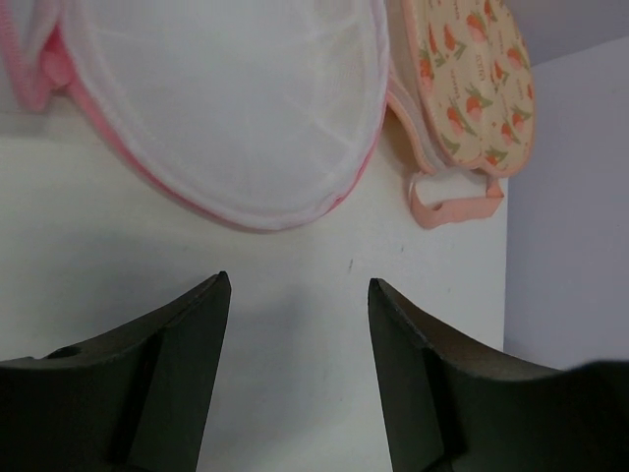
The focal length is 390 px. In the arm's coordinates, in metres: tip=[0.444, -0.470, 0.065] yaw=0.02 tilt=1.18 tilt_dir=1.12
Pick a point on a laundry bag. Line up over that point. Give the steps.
Laundry bag: pixel (243, 103)
Spot straight below the gripper: (233, 281)
Error right in the picture ≈ -0.007 m, ignoring height (the point only appears right of the landing spot because of the viewpoint)
Error up in the picture ≈ 0.078 m
Picture right, in the arm's axes = (cos(yaw), sin(yaw)) = (cos(0.02), sin(0.02)) = (1.000, 0.020)
Picture up, in the arm's axes = (-sin(yaw), cos(yaw)) = (-0.020, 1.000)
Move = error right × picture right + error up × picture up = -0.007 × (1.000, 0.020) + 0.078 × (-0.020, 1.000) = (-0.009, 0.078) m
New position = tip + move = (0.444, -0.470) + (-0.009, 0.078) = (0.435, -0.392) m
Length of the move = √((-0.009)² + 0.078²) = 0.079 m
Lined up already (within 0.02 m)? 0.079 ≥ 0.02, so no
